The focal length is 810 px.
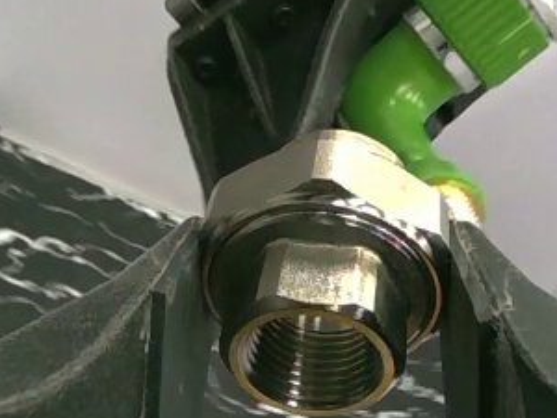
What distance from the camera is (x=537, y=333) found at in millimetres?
88

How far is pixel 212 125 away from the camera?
0.786 feet

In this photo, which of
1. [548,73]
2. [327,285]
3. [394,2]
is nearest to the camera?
[327,285]

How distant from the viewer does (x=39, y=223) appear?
0.784 metres

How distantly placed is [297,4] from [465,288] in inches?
5.90

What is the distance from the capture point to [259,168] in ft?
0.432

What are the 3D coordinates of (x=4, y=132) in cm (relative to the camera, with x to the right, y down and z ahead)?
(-28.2, -8.1, 86.9)

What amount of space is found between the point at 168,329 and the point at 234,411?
0.671 m

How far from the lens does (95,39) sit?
812mm

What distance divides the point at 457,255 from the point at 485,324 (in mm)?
27

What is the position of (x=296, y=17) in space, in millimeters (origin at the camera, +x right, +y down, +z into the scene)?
(6, -58, 241)

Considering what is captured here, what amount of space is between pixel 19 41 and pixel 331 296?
76.5cm

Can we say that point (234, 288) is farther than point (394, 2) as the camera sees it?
No

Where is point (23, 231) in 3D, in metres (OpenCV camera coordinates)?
(-0.229, 0.018, 0.766)

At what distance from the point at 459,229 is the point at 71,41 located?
2.424 ft

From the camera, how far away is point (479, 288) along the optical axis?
10.5cm

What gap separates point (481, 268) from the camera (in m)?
0.112

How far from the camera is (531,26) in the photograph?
0.202m

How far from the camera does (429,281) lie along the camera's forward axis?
0.401 ft

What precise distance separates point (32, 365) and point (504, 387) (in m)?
0.048

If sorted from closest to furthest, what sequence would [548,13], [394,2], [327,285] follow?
1. [327,285]
2. [548,13]
3. [394,2]

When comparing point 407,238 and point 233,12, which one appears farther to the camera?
point 233,12
